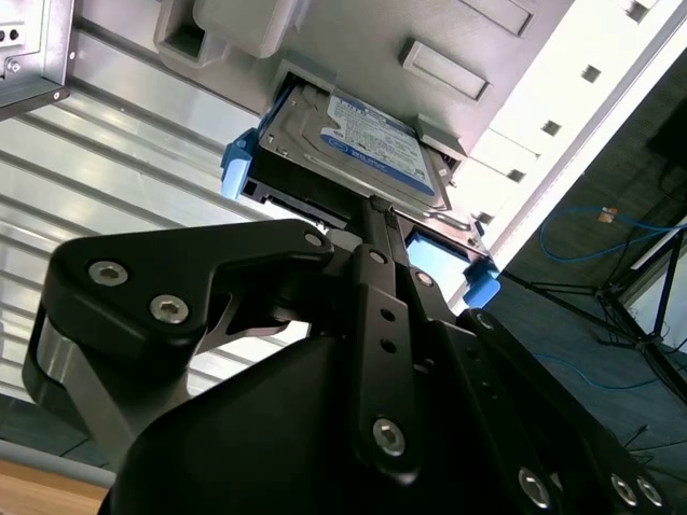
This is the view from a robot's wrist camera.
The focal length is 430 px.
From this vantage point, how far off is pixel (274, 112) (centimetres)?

approx. 19.4 cm

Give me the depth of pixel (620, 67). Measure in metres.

approx. 0.275 m

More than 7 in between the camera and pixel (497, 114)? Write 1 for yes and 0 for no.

1

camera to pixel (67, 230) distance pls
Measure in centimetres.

approx. 35.6 cm

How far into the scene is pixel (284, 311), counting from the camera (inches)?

approx. 4.3 in

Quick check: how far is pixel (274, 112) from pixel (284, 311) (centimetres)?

approx. 11.8 cm

